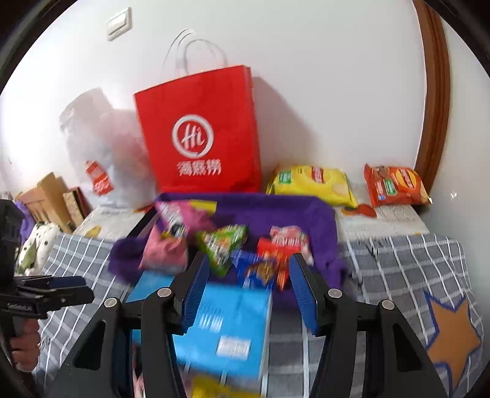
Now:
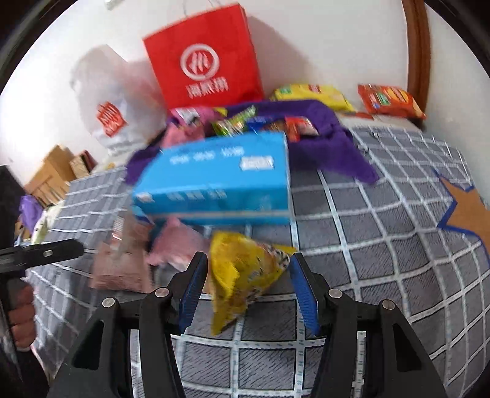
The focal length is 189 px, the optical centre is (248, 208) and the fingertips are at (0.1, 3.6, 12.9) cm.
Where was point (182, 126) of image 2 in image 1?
[165, 233]
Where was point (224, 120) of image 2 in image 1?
[210, 232]
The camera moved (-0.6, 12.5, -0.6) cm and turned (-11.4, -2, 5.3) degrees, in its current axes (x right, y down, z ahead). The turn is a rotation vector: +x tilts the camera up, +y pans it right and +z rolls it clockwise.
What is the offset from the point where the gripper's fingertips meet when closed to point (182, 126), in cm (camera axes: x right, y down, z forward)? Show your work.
Match in image 1: (165, 233)
Lens distortion: too large to triangulate
Depth: about 26.0 cm
Right of the camera: about -10.2 cm
Down from the camera: about -12.7 cm
From the fingertips = (right, down, depth) - fingertips = (-10.2, -12.7, 26.0) - (0.1, 3.6, 12.9) = (-10.3, -16.3, 13.1) cm
Between the fingers? no
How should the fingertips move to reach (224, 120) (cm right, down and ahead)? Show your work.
Match in image 1: (210, 232)
Lens distortion: too large to triangulate
Depth: about 27.4 cm
Right of the camera: about -3.8 cm
Down from the camera: about -13.9 cm
From the fingertips = (right, down, depth) - fingertips = (-3.8, -13.9, 27.4) - (0.1, 3.6, 12.9) = (-3.9, -17.5, 14.5) cm
Between the fingers? no
